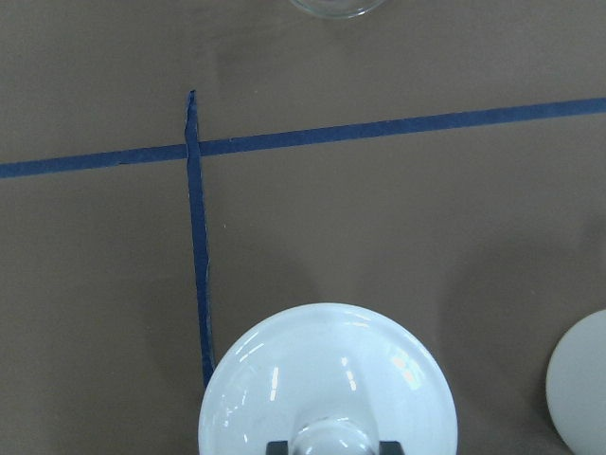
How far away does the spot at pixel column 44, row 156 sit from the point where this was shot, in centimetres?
29.4
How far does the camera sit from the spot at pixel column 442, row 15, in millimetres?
292
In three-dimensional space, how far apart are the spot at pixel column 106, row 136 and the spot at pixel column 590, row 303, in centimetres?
32.9
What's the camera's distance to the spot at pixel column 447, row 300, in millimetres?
276
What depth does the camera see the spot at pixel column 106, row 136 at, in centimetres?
29.4
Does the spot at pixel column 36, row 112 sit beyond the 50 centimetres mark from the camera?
nope
